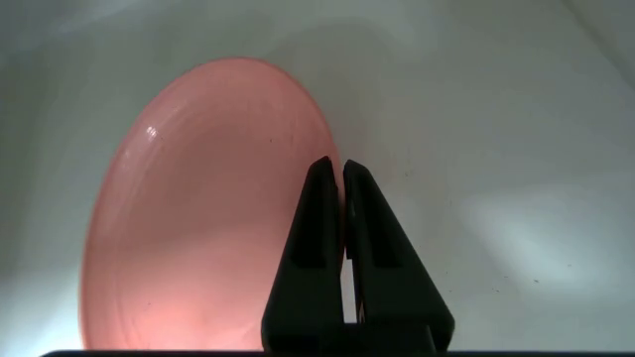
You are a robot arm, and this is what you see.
(1) The surface at (194, 115) — depth?
(A) 8.7 centimetres
(B) 16.7 centimetres
Solution: (B) 16.7 centimetres
(2) Tell me the distance from the camera to the plate seen at (198, 207).
(A) 31.8 centimetres
(B) 4.3 centimetres
(C) 16.4 centimetres
(D) 8.4 centimetres
Solution: (C) 16.4 centimetres
(3) For the log: distance between the surface at (194, 115) and the plate seen at (198, 207)?
(A) 2.2 centimetres
(B) 4.8 centimetres
Solution: (B) 4.8 centimetres
(4) What's the spatial distance between the surface at (400, 51) and the surface at (140, 322)?
(A) 11.1 centimetres
(B) 19.9 centimetres
Solution: (B) 19.9 centimetres
